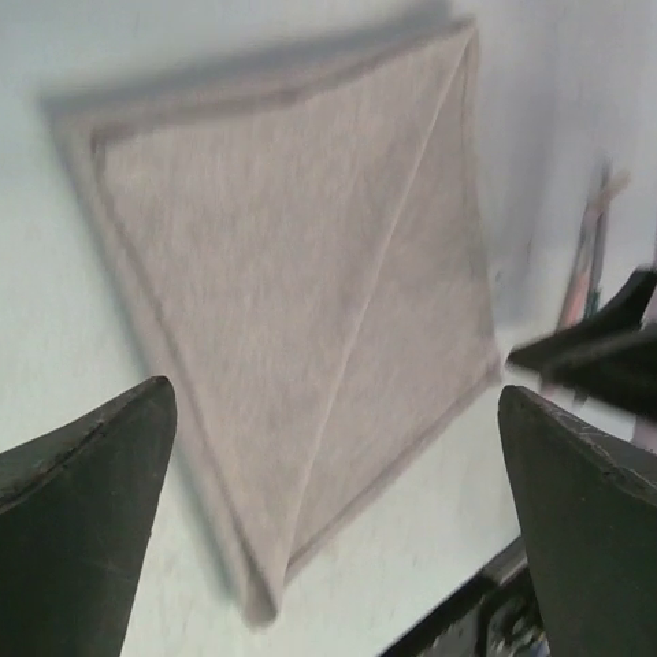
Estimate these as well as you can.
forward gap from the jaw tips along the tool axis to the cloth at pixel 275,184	146mm.
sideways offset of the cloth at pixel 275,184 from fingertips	Left: 28mm.
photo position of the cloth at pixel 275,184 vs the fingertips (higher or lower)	Higher.
